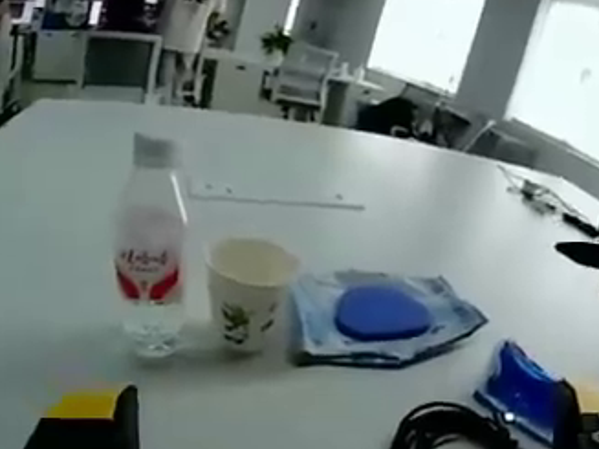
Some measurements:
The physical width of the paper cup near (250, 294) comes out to 6.0 cm.
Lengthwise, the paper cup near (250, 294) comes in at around 9.5 cm.
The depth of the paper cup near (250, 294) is 27.4 cm.
